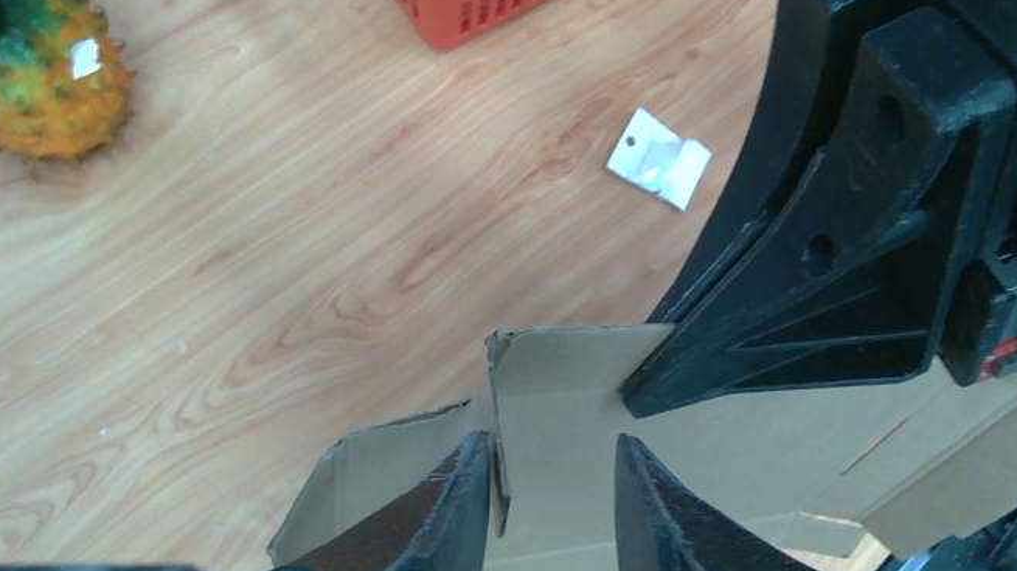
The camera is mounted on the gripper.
Which direction should the pineapple be pushed, toward the camera or away from the camera, so it ends up the same distance from the lens as the small white tag near (657, 160)? Away from the camera.
Suppose the picture is mirrored top-to-bottom. Is the pineapple then to the right or left of the small white tag near (657, 160)? Left.
Does moving the small white tag near (657, 160) rightward, as the camera sees it, eat into the gap between it and the pineapple? No.
If the rule is 'grab the small white tag near (657, 160) unless it is closer to the camera than the pineapple', should the small white tag near (657, 160) be grabbed? Yes.
